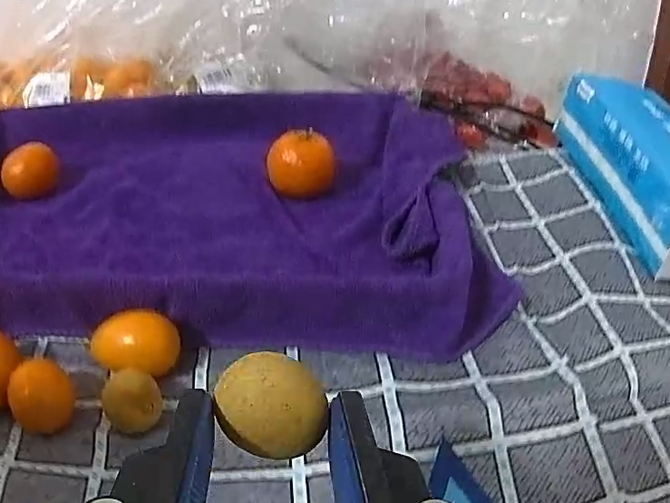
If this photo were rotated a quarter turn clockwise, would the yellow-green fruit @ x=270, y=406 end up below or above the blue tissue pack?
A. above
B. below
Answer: A.
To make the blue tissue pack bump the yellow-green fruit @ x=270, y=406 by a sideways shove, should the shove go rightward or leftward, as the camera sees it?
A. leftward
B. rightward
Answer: A.
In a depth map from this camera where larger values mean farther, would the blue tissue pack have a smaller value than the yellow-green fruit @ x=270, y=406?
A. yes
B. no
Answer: B.
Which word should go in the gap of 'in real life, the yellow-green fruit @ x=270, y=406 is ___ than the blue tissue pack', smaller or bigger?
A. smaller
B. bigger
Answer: A.
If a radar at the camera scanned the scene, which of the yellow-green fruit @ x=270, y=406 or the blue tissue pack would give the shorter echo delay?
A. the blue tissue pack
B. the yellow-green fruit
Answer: B.
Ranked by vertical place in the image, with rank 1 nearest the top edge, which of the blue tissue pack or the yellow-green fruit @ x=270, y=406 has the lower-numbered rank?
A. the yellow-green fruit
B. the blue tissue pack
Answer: B.
